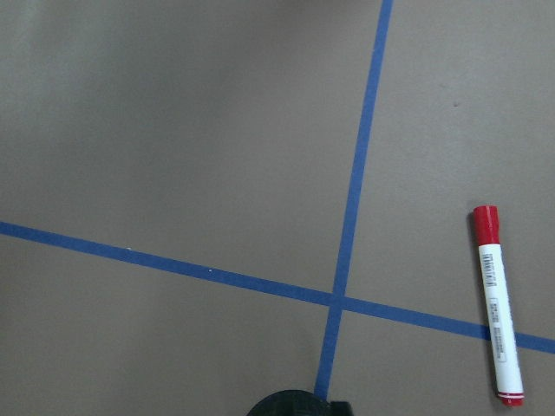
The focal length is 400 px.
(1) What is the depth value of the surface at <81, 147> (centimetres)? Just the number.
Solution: 35.2
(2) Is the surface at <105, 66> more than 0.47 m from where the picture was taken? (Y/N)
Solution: N
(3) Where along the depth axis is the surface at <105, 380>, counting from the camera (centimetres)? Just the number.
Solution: 29.8
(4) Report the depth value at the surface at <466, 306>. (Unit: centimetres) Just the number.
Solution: 30.4
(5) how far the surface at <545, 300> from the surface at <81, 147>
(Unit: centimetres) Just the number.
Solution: 39.9
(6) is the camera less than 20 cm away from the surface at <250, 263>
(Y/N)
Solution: N
